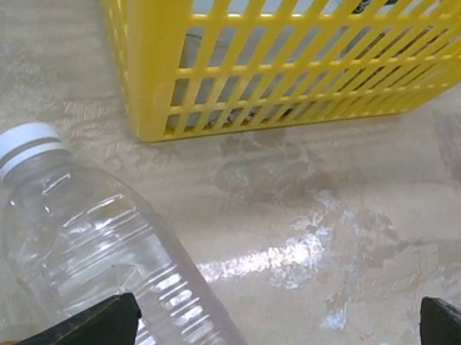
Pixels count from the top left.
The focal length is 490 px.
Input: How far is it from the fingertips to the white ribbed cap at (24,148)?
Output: 202 mm
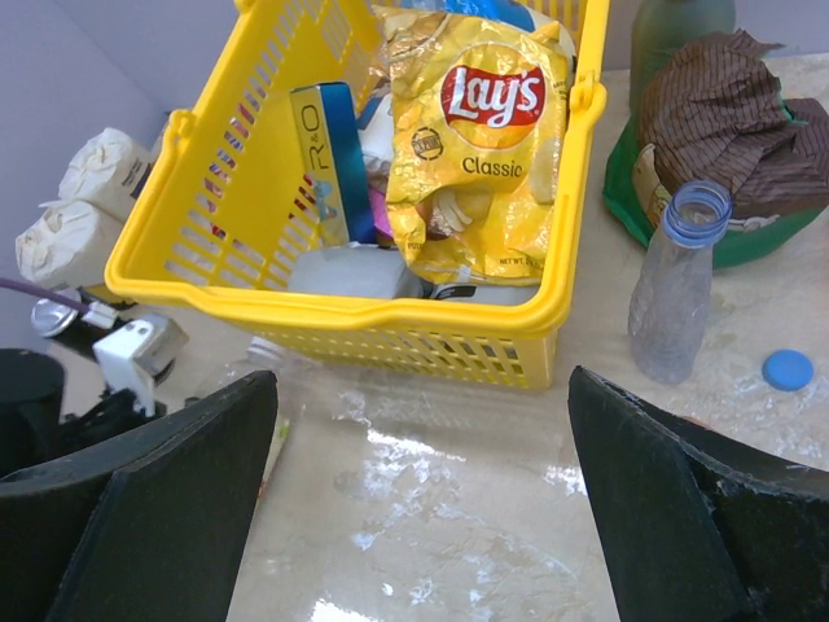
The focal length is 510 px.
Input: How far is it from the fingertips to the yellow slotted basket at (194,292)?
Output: 224 mm
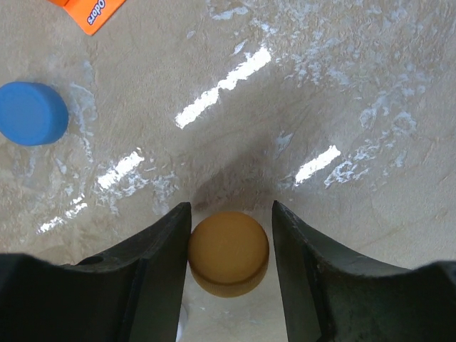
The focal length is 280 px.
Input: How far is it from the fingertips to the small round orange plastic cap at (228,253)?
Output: 28 mm
